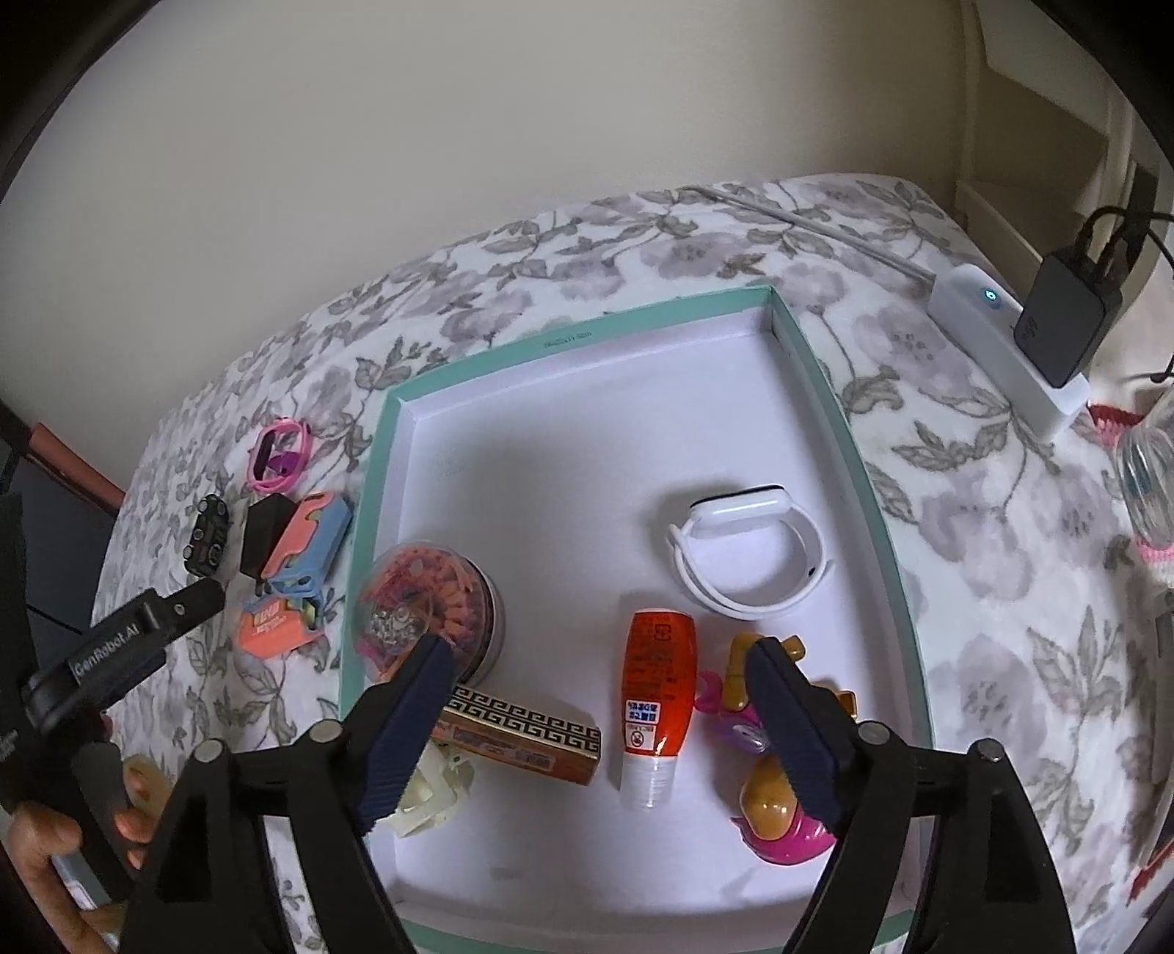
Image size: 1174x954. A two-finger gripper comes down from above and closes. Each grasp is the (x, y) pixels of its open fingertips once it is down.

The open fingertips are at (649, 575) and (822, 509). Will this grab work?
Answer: Yes

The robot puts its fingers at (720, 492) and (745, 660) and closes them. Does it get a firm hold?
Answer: Yes

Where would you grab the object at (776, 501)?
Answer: [[659, 596], [808, 500]]

